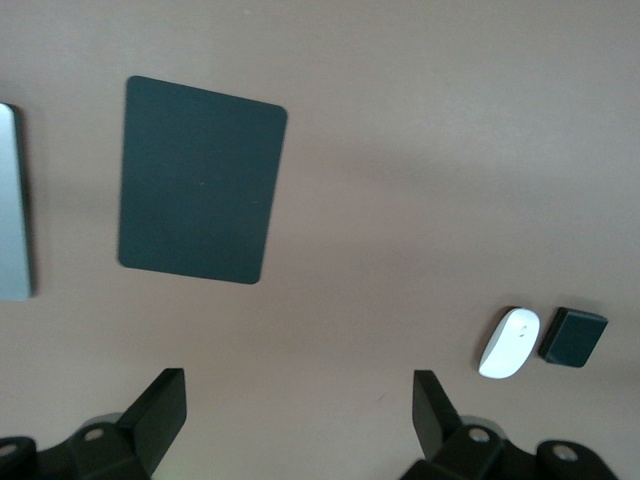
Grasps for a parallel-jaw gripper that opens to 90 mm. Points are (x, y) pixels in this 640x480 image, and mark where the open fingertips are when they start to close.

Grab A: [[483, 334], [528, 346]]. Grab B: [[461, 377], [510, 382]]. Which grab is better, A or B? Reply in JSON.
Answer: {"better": "A", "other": "misses"}

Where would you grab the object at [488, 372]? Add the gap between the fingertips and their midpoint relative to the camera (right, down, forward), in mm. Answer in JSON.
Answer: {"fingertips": [[484, 321], [541, 327]], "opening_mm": 89, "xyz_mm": [264, 111, 535]}

